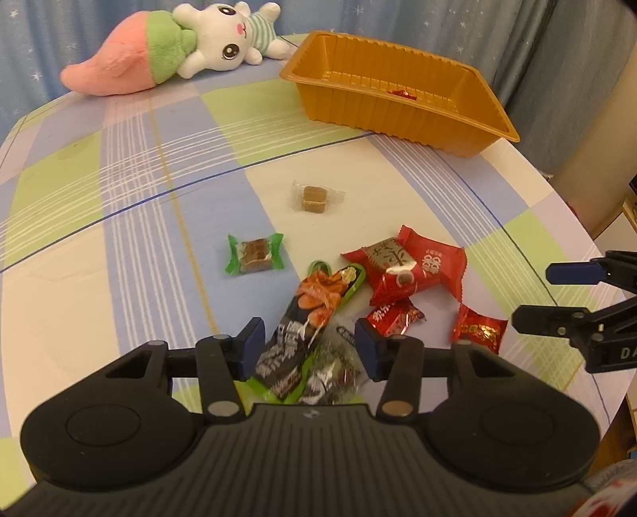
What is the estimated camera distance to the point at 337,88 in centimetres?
25.9

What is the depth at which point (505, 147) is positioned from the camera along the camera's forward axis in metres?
0.36

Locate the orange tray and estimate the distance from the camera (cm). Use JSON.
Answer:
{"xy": [346, 103], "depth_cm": 28.9}

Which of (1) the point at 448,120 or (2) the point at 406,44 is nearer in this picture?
(1) the point at 448,120

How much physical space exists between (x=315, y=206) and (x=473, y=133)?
0.659 ft

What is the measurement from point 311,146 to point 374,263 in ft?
0.55

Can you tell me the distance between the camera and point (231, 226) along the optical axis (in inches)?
9.51

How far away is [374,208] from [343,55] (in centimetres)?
29.3

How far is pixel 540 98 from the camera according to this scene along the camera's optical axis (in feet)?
2.62

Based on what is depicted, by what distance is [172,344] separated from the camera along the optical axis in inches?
7.27

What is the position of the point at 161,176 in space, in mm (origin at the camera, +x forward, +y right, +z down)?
(266, -150, -76)

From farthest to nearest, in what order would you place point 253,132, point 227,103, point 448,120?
point 227,103 > point 253,132 > point 448,120

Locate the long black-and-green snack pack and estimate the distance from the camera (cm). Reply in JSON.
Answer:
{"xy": [307, 330], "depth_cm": 16.8}

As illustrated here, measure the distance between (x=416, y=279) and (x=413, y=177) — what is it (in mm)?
151

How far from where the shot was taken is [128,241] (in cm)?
22.5

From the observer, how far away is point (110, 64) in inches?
10.27

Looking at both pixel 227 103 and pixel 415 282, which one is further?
pixel 227 103

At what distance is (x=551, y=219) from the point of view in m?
0.29

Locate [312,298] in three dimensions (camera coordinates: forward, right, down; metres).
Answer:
(0.180, 0.001, 0.028)
